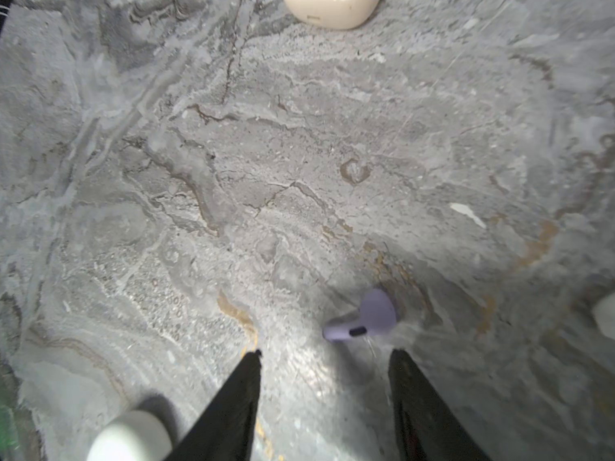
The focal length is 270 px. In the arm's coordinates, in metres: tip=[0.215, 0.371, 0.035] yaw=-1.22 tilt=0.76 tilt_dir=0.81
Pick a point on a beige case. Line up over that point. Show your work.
Beige case: pixel (335, 3)
Going straight down, the gripper lands at: (346, 347)
Error right in the image ≈ 0.006 m (measured parallel to the ground, though from here the point appears left of the landing spot)
Error up in the image ≈ 0.144 m
Image right, in the arm's axes = (cos(yaw), sin(yaw)) = (cos(-1.22), sin(-1.22)) = (0.344, -0.939)
Image up, in the arm's axes = (-sin(yaw), cos(yaw)) = (0.939, 0.344)
Move = error right · image right + error up · image up = 0.006 · (0.344, -0.939) + 0.144 · (0.939, 0.344) = (0.137, 0.044) m
Target = tip + move = (0.215, 0.371) + (0.137, 0.044) = (0.352, 0.415) m
Distance to move = √(0.137² + 0.044²) = 0.144 m
Lined up before the move (within 0.02 m)? 0.144 ≥ 0.02, so no
